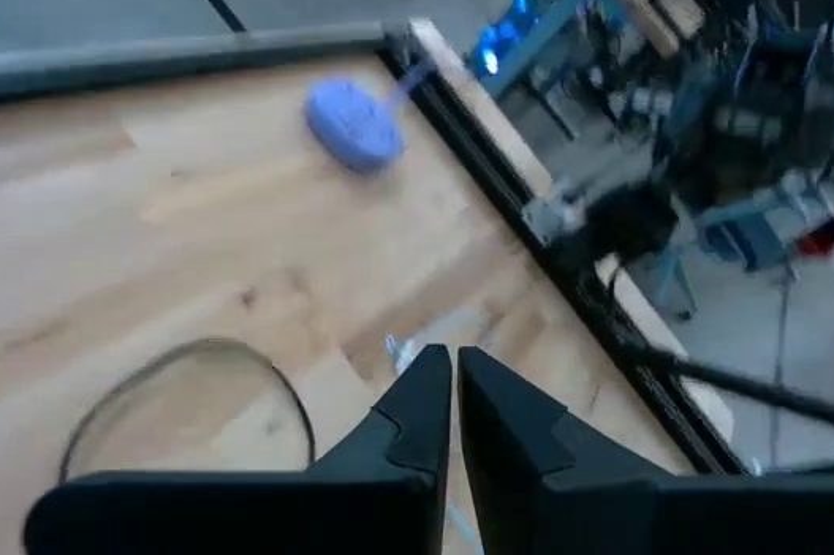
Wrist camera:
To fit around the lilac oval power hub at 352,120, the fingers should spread 11 centimeters.
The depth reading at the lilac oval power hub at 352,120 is 53 centimeters.
